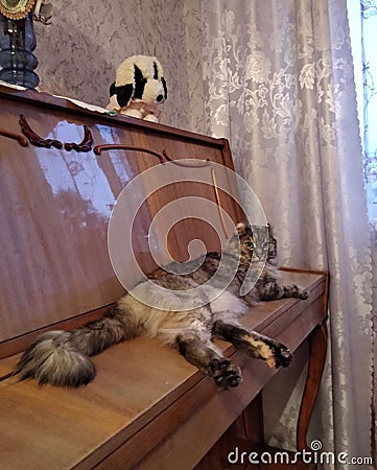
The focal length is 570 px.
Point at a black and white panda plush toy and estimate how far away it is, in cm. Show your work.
Position in the image: (139, 88)
Endpoints: (135, 116), (143, 55)
Size in the image = √((143 − 135)² + (116 − 55)²) = 62 px
Actual size ≈ 20.0 cm
Depth = focal length × actual size ÷ size in the image = 570 × 20.0 ÷ 62 = 183.9 cm
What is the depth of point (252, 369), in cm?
136.7
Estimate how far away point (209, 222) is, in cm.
192.5
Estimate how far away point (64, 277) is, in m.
1.367
